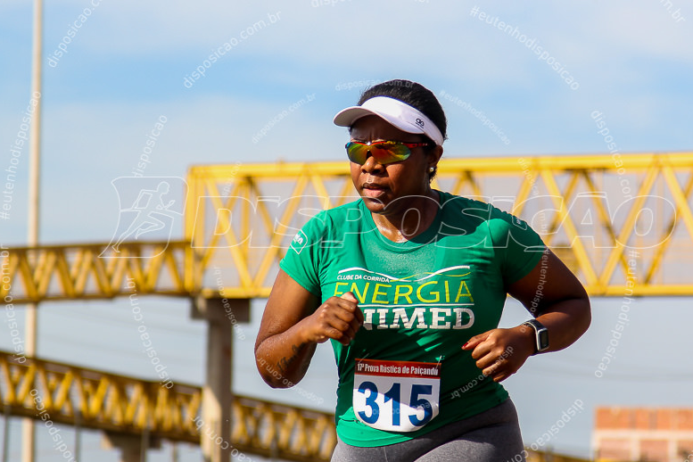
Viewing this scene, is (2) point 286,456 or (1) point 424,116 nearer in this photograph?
(1) point 424,116

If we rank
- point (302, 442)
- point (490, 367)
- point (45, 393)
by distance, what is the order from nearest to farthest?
point (490, 367) < point (45, 393) < point (302, 442)

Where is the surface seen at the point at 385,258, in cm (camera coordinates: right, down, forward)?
(12, 8, 402)

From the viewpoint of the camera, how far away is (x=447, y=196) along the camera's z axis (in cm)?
421

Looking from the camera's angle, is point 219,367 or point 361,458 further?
point 219,367

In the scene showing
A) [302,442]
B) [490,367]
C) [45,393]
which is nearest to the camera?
[490,367]

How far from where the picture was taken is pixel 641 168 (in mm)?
30495

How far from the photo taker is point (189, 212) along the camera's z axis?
115 ft

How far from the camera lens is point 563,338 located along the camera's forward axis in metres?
4.11

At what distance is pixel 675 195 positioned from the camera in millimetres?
30342

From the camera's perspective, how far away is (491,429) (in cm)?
403

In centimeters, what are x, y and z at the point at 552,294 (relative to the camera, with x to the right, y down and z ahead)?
(65, 20, 419)

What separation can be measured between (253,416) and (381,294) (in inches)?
1287

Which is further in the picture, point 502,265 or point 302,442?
point 302,442

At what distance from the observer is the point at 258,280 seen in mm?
32335

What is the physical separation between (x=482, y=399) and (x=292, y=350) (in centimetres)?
60

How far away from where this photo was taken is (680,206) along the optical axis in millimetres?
30289

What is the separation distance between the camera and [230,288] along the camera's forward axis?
32.9 metres

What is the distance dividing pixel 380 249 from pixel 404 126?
385 millimetres

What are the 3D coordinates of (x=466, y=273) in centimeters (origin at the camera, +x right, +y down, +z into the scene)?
(36, 13, 397)

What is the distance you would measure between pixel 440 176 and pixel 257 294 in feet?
17.5

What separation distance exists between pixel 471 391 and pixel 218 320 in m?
30.6

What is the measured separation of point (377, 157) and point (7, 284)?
96.9 ft
